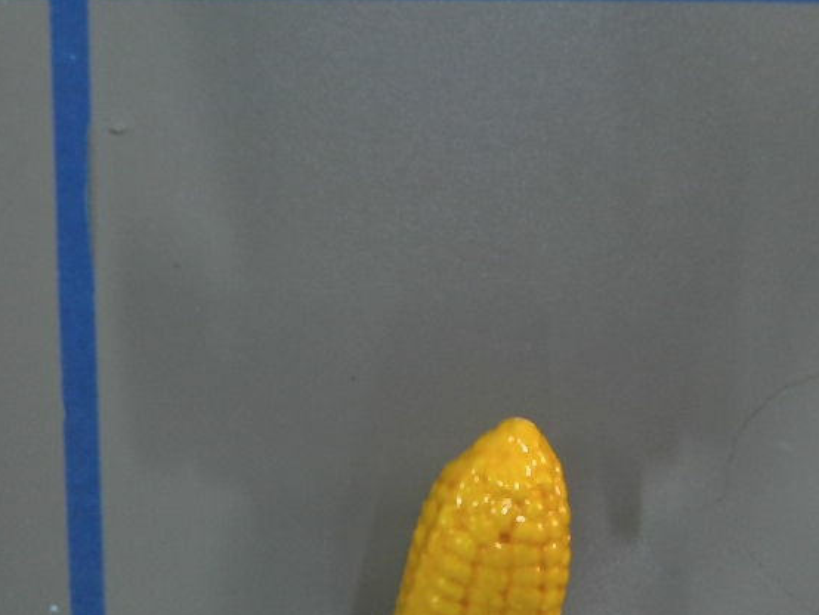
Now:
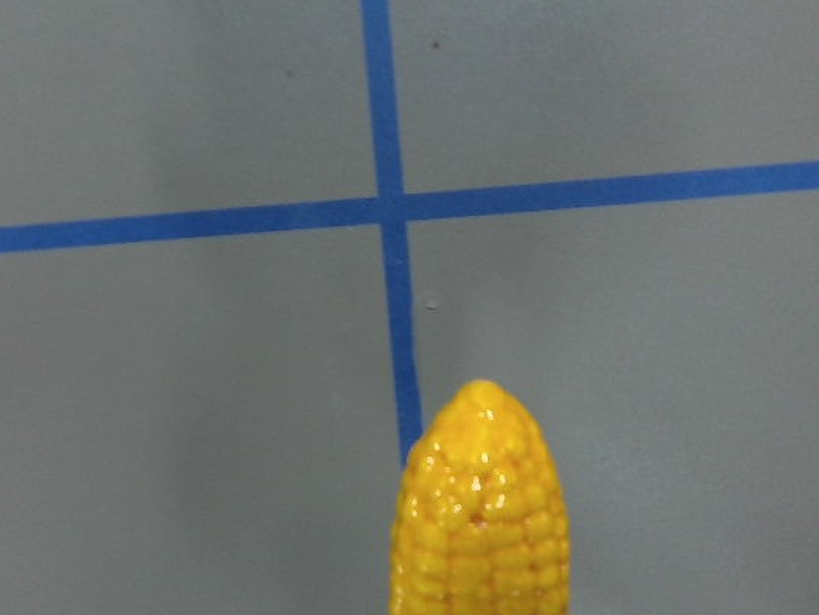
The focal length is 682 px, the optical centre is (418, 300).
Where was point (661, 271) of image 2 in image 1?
[451, 107]
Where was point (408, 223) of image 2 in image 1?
[91, 0]
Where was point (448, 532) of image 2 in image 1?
moved
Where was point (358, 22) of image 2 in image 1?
out of view
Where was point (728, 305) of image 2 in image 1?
[543, 167]
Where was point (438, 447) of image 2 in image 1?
moved
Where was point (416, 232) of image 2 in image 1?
[100, 15]
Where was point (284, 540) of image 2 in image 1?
out of view
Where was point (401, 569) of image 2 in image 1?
moved
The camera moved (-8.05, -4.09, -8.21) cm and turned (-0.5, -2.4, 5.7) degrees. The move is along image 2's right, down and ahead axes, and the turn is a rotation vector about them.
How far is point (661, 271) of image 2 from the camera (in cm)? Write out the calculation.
In image 1: (451, 107)
Lens distortion: small
With the camera's turn undone = (451, 107) rotated by (0.5, 2.4, -5.7) degrees = (460, 96)
Shift in x = 460 − 661 = -201 px
Pixels from centre = 460 − 418 = 42 px
Depth = (focal length × move right − pixels from centre × move ahead) / shift = (682 × (-8.05) − 42 × (-8.21)) / (-201) = (-5490.1 − (-344.82)) / (-201) = -5145.28 / (-201) = 25.6 cm
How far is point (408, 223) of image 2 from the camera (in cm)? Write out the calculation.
In image 1: (91, 0)
Lens distortion: small
With the camera's turn undone = (91, 0) rotated by (0.5, 2.4, -5.7) degrees = (97, 31)
Shift in x = 97 − 408 = -311 px
Pixels from centre = 97 − 418 = -321 px
Depth = (focal length × move right − pixels from centre × move ahead) / shift = (682 × (-8.05) − (-321) × (-8.21)) / (-311) = (-5490.1 − 2635.41) / (-311) = -8125.51 / (-311) = 26.1 cm
